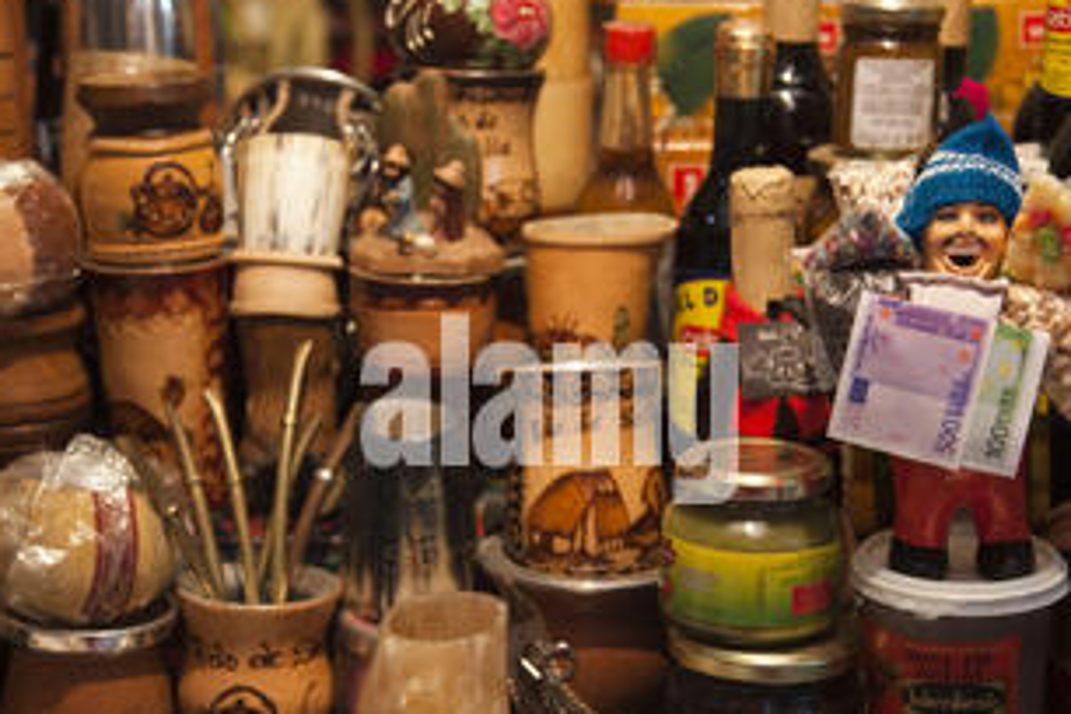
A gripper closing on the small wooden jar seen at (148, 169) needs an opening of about 0.07 m.
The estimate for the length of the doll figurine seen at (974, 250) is 0.19 m.
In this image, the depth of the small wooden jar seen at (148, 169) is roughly 1.29 m.
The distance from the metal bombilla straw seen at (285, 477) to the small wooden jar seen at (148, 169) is 0.17 m.
